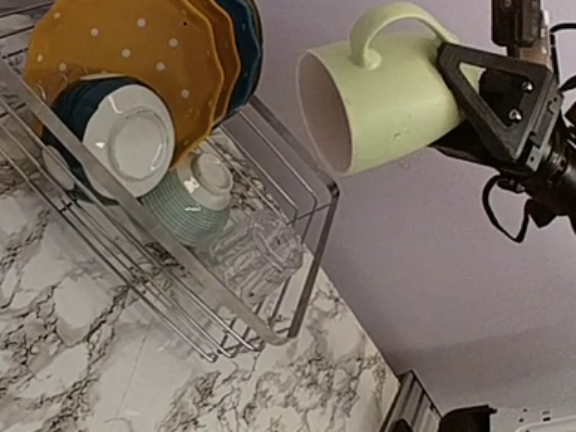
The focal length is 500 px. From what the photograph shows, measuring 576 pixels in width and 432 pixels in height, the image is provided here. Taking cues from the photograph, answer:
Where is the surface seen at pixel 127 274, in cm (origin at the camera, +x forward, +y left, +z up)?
(45.4, 15.1, -5.6)

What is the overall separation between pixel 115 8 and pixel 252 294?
0.345 meters

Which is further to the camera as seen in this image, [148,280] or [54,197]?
[148,280]

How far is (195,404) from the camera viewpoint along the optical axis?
42.9cm

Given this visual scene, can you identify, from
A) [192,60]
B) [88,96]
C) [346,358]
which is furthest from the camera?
[346,358]

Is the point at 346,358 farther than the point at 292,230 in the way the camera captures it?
No

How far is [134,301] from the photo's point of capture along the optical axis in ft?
1.451

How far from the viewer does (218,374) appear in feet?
1.543

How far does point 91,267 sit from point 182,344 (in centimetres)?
11.3

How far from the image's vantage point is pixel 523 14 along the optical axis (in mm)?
312

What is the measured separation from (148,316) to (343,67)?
29.6 centimetres

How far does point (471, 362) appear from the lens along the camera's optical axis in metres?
0.729

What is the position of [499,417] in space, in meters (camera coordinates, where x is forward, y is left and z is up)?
(0.506, -0.244, -0.224)

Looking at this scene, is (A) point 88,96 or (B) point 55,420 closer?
(B) point 55,420

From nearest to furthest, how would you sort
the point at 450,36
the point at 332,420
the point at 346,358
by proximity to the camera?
the point at 450,36 → the point at 332,420 → the point at 346,358

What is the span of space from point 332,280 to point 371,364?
15.4cm

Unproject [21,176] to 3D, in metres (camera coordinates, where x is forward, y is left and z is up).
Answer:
(0.414, 0.243, 0.037)

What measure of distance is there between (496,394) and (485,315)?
141 millimetres

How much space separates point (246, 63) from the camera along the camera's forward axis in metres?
0.527

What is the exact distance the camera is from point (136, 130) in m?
0.372

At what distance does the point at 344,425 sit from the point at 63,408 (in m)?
0.356

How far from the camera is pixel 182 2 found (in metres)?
0.406

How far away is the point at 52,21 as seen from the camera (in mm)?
410
